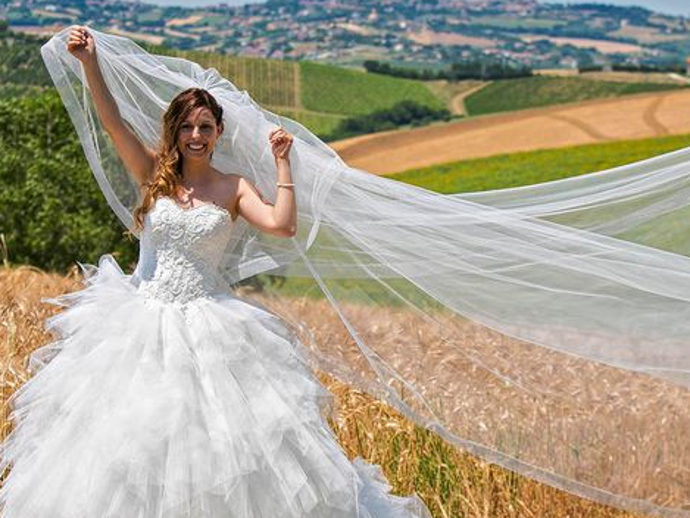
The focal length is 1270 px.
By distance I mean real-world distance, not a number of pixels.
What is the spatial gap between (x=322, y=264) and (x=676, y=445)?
348cm

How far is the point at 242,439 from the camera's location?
6.26 m

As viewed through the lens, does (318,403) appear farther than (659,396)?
No

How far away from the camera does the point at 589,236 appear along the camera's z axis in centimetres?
771

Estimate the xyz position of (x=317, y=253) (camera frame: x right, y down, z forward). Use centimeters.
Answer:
(-17, -3, 758)

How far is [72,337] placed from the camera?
674 centimetres

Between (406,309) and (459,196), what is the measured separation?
812 mm

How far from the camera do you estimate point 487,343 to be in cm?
774

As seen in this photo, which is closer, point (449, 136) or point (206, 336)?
point (206, 336)

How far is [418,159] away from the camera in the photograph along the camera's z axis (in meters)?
63.1

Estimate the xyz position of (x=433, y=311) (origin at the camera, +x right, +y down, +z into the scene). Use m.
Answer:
(0.53, 0.31, 7.62)

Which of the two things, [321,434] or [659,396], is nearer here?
[321,434]

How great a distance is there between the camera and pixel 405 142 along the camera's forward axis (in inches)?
2681

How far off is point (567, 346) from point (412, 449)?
8.76 feet

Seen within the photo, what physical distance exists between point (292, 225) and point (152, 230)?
2.44ft

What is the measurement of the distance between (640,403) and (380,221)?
271 cm

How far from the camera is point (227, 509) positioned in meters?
6.22

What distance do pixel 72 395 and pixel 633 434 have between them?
4.24m

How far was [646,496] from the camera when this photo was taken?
907 cm

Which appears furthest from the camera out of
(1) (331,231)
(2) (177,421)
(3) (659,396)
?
(3) (659,396)

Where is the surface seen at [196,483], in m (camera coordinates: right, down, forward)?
(-0.73, 1.10, 6.17)

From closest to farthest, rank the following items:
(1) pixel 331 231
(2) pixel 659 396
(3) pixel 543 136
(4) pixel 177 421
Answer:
(4) pixel 177 421 < (1) pixel 331 231 < (2) pixel 659 396 < (3) pixel 543 136

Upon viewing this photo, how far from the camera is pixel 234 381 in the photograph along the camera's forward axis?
6.39m
